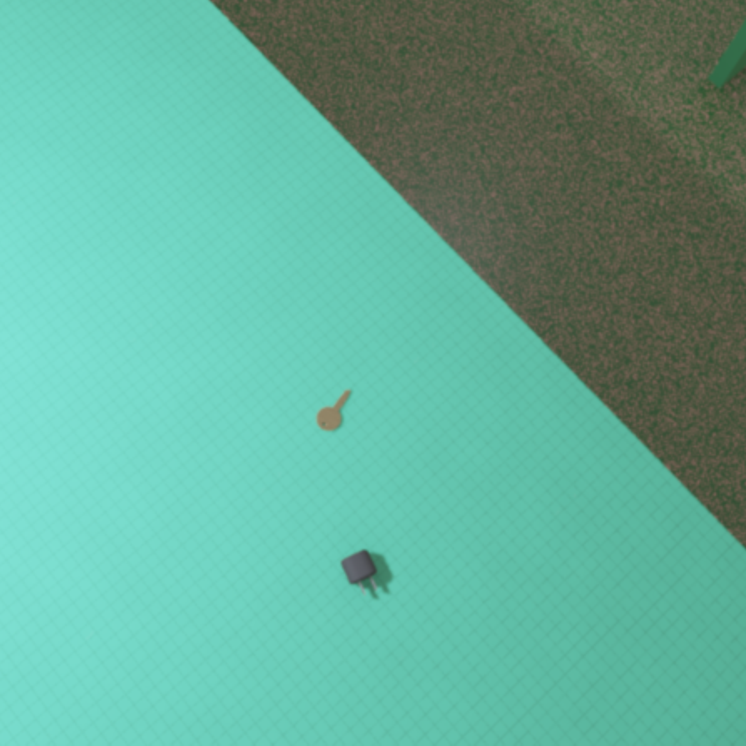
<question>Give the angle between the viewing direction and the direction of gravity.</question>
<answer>approximately 17 degrees</answer>
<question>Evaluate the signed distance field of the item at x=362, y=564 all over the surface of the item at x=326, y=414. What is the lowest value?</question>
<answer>approximately 134 millimeters</answer>
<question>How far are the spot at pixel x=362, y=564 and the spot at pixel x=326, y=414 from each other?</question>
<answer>approximately 170 millimeters</answer>
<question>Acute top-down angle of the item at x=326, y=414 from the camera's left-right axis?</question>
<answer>approximately 73 degrees</answer>
